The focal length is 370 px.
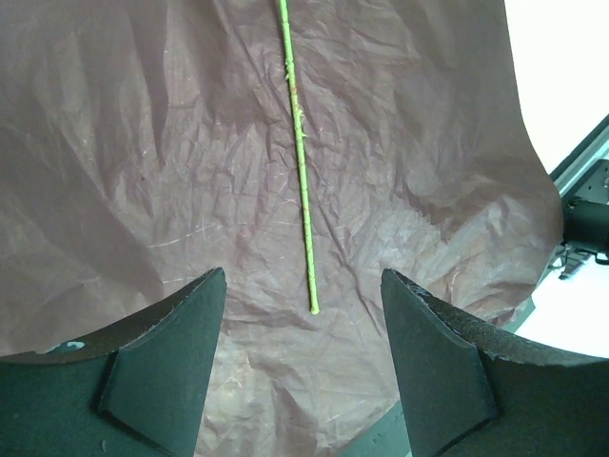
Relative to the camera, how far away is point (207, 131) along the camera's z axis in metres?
0.26

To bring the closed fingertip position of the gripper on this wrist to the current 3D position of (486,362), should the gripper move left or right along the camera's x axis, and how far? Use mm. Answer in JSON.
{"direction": "right", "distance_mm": 33}

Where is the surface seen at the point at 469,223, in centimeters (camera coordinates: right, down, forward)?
(17.7, -1.2, 40.6)

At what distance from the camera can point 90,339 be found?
81mm

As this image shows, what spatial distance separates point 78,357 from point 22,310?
0.24 metres

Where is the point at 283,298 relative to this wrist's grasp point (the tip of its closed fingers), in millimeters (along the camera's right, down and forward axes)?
(-20, 40, 184)

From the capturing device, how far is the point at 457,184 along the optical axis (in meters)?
0.40

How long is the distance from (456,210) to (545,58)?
20.6 centimetres

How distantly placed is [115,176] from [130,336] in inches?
7.71

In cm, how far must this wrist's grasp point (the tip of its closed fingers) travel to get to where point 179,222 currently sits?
15.6

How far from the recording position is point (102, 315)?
0.874 ft

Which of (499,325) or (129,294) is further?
(499,325)

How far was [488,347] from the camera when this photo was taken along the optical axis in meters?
0.07

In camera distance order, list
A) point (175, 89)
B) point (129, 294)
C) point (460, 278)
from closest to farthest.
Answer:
1. point (175, 89)
2. point (129, 294)
3. point (460, 278)

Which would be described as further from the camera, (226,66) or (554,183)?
(554,183)

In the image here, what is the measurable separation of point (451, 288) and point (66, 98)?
1.279 ft

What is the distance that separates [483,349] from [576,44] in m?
0.52

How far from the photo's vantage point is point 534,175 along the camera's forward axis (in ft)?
1.42

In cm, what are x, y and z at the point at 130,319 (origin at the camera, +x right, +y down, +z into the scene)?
(-4.5, 2.2, 9.4)

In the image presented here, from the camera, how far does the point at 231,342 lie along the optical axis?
32.0 centimetres

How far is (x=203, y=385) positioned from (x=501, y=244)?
0.40 metres

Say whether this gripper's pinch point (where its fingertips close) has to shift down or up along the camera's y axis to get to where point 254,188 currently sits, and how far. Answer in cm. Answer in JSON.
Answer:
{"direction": "up", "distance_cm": 5.3}

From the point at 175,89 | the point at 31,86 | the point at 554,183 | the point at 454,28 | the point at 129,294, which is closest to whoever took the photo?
the point at 31,86

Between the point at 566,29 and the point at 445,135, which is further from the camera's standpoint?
the point at 566,29

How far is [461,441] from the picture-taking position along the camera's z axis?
76 mm

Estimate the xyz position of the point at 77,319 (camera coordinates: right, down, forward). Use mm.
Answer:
(-162, 60, 260)

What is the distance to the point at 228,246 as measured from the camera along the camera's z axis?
0.974ft
